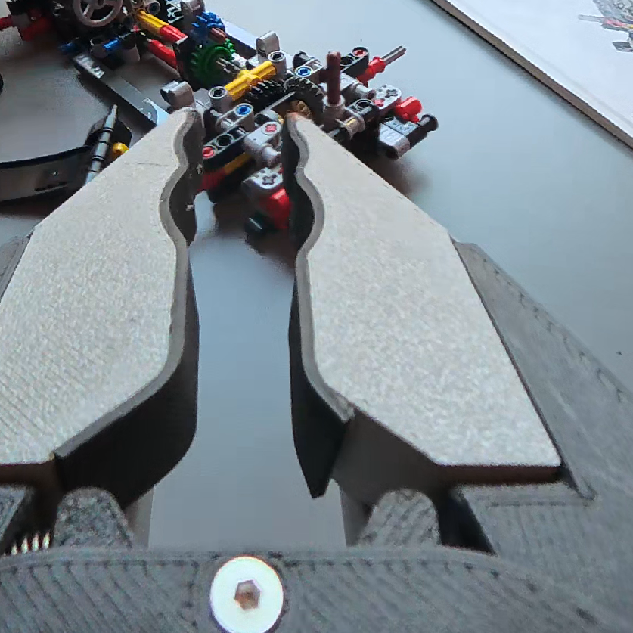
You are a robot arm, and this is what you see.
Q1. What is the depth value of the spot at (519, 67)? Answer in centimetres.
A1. About 26.8 centimetres.

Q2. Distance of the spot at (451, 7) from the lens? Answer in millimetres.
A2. About 286 millimetres.

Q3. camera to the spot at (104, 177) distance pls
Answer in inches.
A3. About 4.0 inches.

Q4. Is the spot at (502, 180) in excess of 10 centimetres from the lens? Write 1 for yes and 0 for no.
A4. 1

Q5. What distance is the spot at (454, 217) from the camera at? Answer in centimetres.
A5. About 22.2 centimetres.

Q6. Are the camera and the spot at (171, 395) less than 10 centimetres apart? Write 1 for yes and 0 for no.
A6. 1

